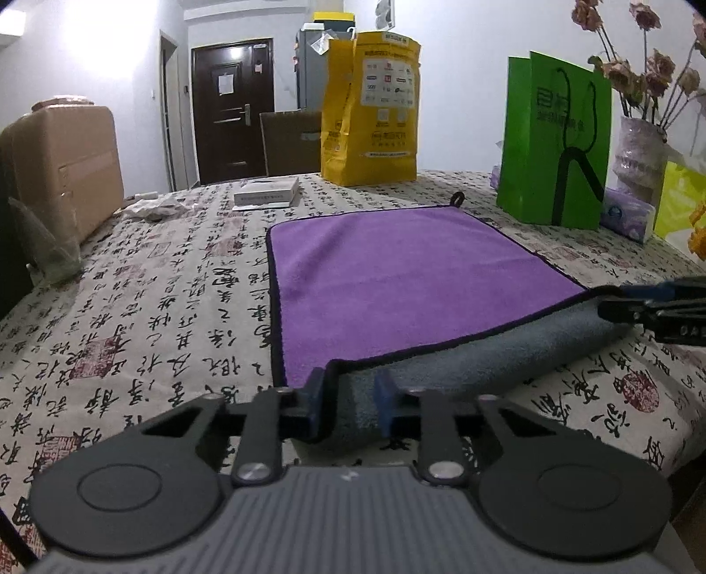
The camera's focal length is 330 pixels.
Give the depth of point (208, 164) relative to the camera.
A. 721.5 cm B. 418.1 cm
B
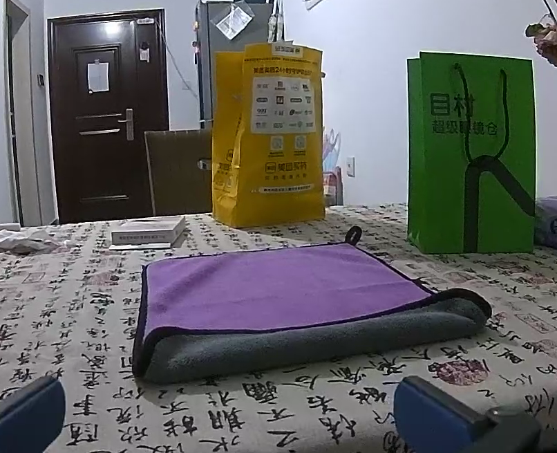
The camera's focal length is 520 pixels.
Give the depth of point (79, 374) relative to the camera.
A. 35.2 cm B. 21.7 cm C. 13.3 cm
A
